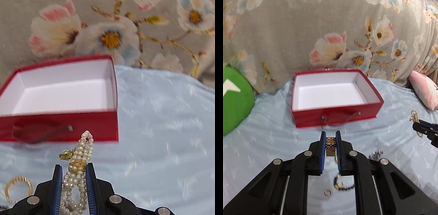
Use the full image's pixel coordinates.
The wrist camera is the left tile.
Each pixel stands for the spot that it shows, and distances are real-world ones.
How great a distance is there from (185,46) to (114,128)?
0.409 metres

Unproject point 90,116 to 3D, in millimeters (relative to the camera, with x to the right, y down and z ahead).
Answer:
(-33, 17, 298)

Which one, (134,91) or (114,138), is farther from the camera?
(134,91)

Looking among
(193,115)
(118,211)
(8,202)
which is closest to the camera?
(118,211)

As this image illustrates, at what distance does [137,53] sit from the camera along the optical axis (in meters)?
0.529

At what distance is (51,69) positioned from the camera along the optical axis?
0.491 metres

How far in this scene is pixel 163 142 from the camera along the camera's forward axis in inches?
13.31

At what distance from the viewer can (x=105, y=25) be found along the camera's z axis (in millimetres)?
442

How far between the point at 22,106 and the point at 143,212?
1.606 feet

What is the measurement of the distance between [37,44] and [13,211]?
0.511m

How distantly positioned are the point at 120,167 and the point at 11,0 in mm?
526

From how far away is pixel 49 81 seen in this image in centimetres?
52.0

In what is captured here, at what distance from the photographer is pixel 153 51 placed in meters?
0.514

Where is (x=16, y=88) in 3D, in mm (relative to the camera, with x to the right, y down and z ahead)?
(-298, -71, 467)

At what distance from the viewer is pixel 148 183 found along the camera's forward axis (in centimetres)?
25.5

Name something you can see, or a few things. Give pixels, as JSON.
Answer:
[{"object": "gold bangle", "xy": [18, 188]}, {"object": "pearl bracelet", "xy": [77, 181]}]

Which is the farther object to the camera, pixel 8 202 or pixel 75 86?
pixel 75 86

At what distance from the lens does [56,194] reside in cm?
7.2
